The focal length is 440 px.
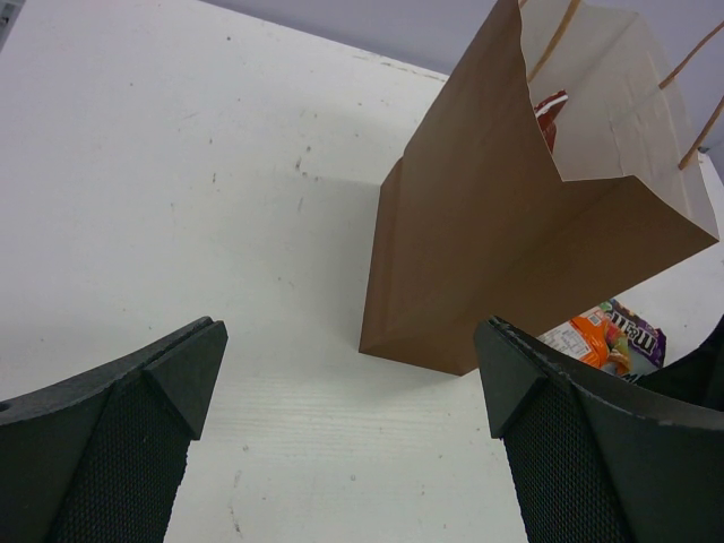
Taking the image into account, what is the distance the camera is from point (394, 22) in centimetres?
60.5

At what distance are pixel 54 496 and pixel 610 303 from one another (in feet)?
1.912

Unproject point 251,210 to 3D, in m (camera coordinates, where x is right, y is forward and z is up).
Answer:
(-0.120, 0.449, 0.065)

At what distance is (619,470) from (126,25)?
24.38 inches

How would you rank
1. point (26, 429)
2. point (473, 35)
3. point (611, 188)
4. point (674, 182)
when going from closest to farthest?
point (26, 429), point (611, 188), point (674, 182), point (473, 35)

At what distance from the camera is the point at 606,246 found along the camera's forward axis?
244 mm

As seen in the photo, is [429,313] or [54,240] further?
[54,240]

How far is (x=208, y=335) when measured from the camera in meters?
0.134

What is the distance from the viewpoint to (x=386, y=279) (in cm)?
40.2

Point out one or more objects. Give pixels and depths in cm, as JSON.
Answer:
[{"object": "orange packet", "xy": [583, 337], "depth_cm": 45.8}]

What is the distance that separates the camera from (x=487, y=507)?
399 millimetres

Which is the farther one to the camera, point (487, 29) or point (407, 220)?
point (407, 220)

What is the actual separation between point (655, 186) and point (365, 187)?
0.300 metres

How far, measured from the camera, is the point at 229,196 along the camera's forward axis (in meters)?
0.448

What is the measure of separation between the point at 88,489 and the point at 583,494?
0.092 metres

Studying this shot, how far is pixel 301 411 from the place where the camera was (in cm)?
38.1

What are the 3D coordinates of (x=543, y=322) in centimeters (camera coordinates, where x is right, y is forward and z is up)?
(12.9, 32.6, -3.6)

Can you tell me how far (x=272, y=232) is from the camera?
44.6 centimetres
